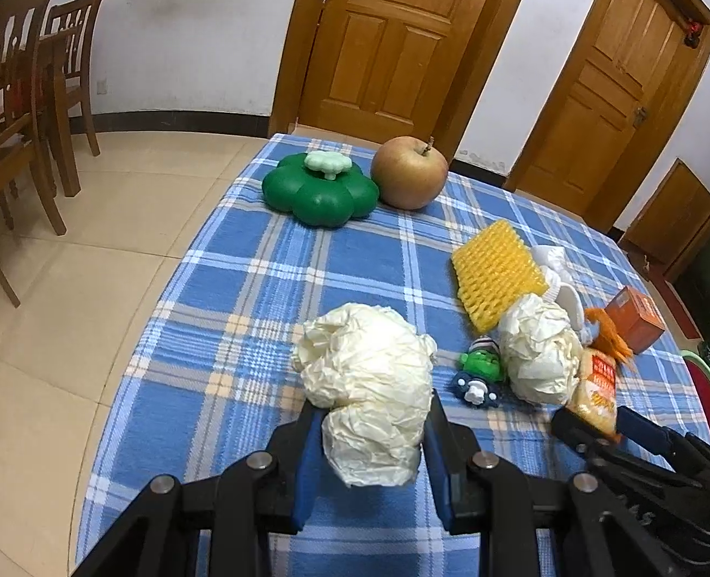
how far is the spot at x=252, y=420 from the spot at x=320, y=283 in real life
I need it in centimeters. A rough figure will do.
10 cm.
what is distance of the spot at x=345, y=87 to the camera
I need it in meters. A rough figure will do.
1.65 m.
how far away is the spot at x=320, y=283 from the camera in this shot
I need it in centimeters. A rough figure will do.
21 cm.
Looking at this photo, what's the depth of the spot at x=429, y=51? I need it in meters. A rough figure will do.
1.43 m.
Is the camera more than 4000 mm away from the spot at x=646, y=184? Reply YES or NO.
NO.
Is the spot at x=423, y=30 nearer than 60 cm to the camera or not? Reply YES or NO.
NO.
